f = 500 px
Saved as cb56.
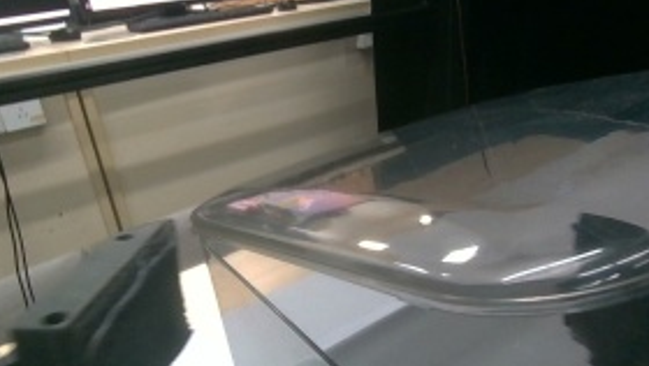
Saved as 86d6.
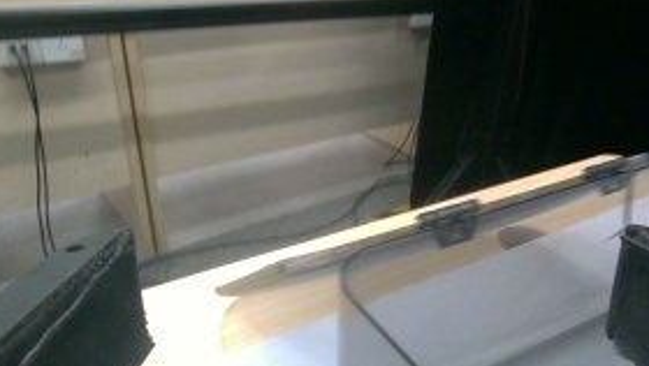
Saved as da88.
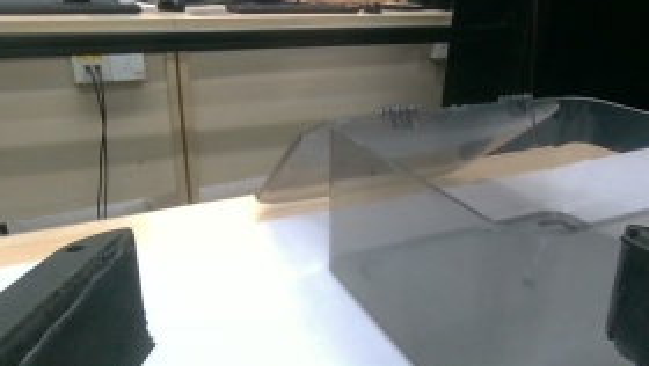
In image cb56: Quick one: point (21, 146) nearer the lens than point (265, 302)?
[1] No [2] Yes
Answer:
1
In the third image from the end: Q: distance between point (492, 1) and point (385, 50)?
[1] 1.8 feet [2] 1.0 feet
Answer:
2
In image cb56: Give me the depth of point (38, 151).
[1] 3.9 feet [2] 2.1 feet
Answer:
1
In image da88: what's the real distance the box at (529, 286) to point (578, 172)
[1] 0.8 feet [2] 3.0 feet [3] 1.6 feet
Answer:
1
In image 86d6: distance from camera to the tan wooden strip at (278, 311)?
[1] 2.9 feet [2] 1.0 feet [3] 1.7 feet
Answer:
2
